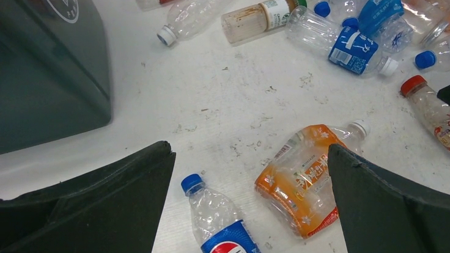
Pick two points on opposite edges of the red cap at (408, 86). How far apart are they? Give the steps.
Physical size ≈ 4.0 cm
Edges: (401, 91), (422, 78)
Apparent size = √((422 - 401)² + (91 - 78)²) = 25 px
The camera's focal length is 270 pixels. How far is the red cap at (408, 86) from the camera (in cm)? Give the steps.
Depth = focal length × physical size / apparent size = 270 × 4.0 / 25 = 43.2 cm
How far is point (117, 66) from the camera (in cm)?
49.2
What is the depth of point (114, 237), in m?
0.090
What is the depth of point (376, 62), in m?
0.466
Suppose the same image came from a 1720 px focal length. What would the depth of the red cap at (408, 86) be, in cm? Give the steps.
Depth = focal length × physical size / apparent size = 1720 × 4.0 / 25 = 275.2 cm
